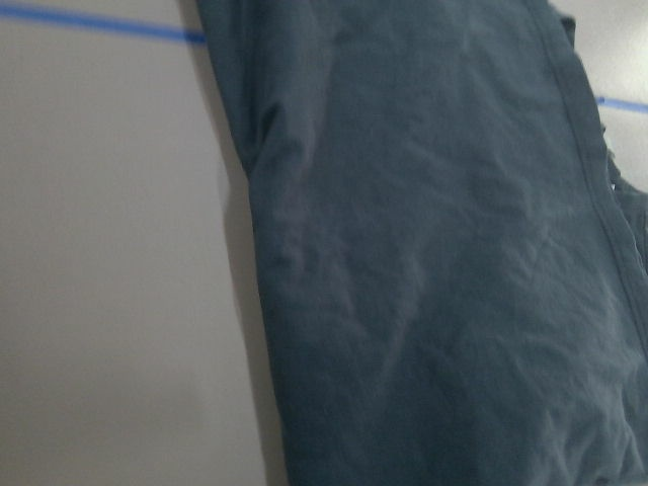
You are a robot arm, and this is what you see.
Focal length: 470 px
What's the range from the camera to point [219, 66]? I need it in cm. That's 27.9 cm.
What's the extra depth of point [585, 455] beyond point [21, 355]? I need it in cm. I'd say 7.8 cm.
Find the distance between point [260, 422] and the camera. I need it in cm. The camera is 23.5 cm from point [260, 422].
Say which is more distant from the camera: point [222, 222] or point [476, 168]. My answer is point [476, 168].
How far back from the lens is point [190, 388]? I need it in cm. I'd estimate 22.6 cm.
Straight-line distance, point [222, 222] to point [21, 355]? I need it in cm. Approximately 11.1 cm.
